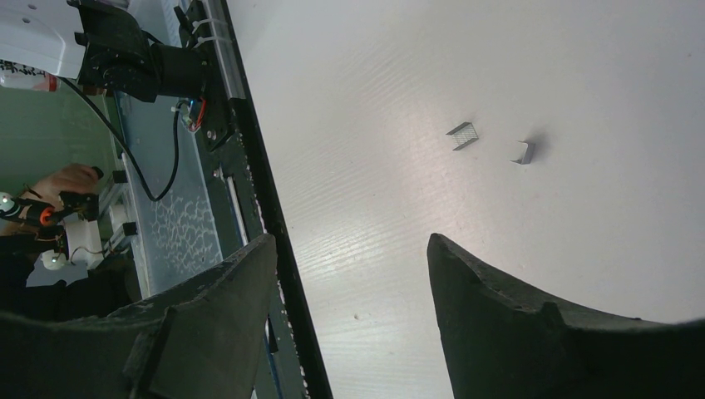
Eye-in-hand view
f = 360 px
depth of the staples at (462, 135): 0.24 metres
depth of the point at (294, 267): 0.40 metres
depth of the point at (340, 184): 0.33 metres
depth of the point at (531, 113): 0.21 metres
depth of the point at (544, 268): 0.21 metres
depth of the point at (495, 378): 0.08 metres
